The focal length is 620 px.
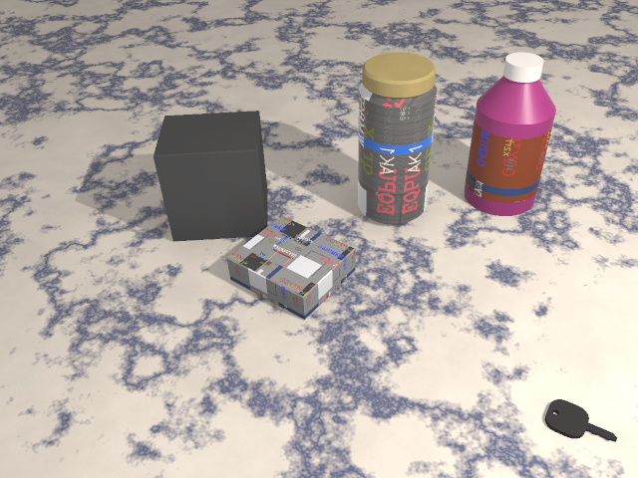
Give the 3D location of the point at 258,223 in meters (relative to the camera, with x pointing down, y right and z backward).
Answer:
(-0.014, -0.053, -0.542)

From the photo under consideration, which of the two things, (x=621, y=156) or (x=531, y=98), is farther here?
(x=621, y=156)

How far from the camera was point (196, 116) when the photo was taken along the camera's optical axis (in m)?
0.542

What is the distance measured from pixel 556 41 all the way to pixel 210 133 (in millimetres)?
583

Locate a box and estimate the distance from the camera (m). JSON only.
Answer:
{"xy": [212, 175], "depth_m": 0.508}

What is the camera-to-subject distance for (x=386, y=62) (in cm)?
49.6

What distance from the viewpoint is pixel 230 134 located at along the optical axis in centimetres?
51.5

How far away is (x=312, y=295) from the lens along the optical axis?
18.37 inches

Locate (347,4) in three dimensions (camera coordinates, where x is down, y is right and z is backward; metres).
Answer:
(-0.385, 0.047, -1.010)

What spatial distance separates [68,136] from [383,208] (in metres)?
0.388

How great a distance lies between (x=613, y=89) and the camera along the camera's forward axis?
2.462 feet

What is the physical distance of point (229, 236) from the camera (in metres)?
0.550

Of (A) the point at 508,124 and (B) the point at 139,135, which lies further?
(B) the point at 139,135

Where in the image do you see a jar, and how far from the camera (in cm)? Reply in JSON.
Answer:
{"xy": [395, 135], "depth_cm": 49.4}

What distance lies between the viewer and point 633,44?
851 millimetres

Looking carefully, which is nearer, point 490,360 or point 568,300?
point 490,360

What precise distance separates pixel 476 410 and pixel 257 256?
202 millimetres

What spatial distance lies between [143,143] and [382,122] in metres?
0.314

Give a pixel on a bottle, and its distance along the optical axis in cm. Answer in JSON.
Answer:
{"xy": [509, 139], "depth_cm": 51.5}

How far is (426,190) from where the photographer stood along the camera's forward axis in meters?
0.550
